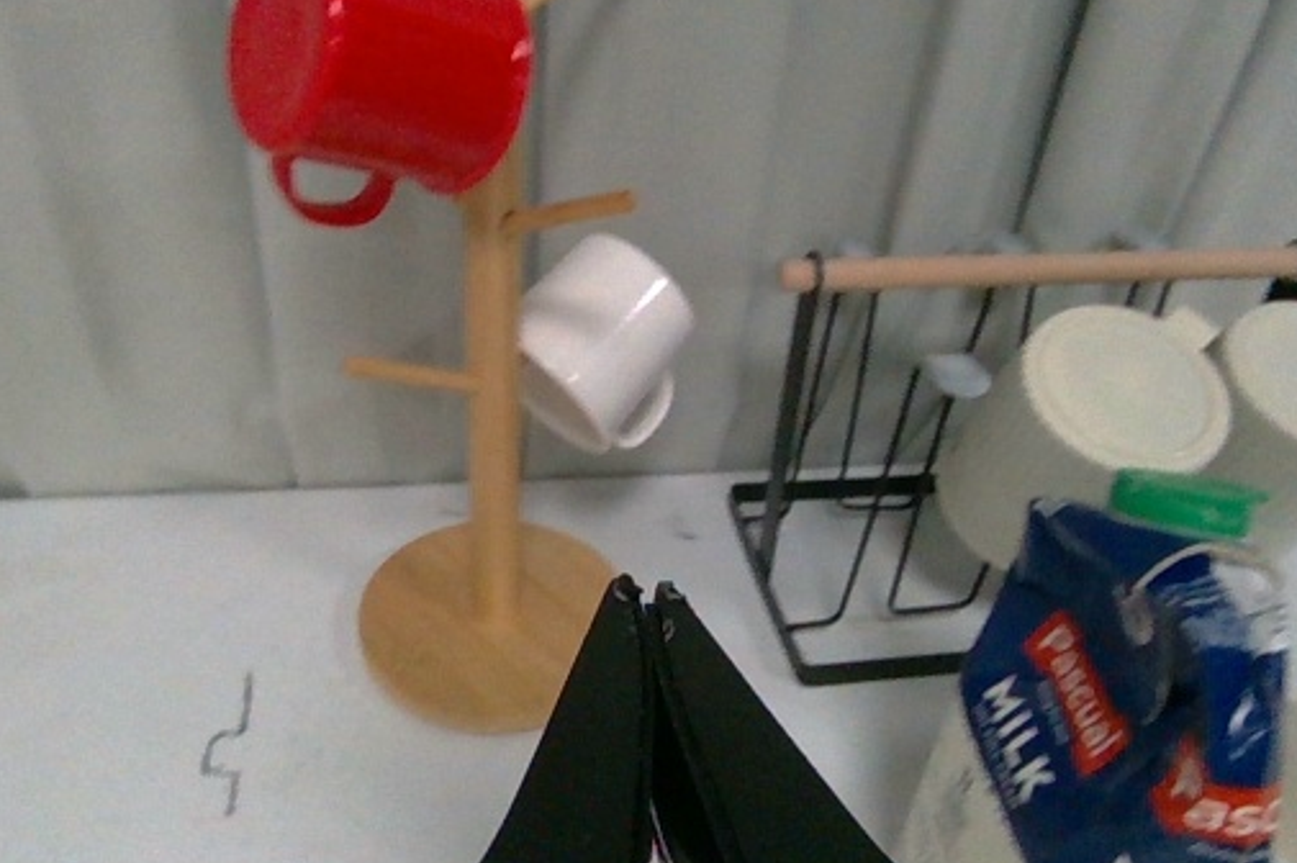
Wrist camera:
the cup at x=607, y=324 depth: 41 cm
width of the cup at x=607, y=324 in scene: 8 cm
